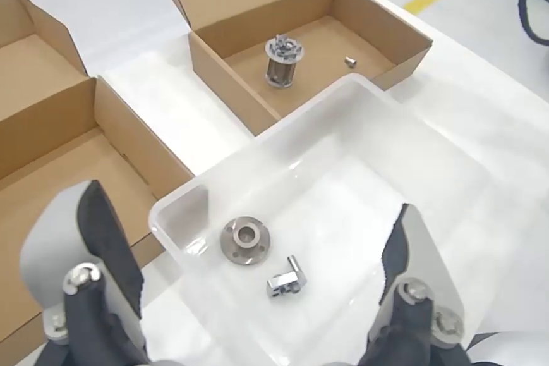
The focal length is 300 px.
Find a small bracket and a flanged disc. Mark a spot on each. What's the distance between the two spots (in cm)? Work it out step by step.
Small bracket: pixel (287, 282), depth ≈ 31.4 cm
Flanged disc: pixel (247, 240), depth ≈ 33.8 cm
Gap across the image ≈ 5.7 cm
Depth gap = 33.8 − 31.4 = 2.4 cm
Distance = √(gap across the image² + depth gap²) = √(5.7² + 2.4²) = 6.2 cm
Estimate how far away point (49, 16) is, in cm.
37.4
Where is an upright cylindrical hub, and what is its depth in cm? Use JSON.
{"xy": [282, 62], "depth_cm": 41.9}
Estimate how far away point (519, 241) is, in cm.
36.7
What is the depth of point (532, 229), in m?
0.38
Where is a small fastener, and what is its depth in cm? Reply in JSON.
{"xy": [350, 61], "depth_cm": 50.3}
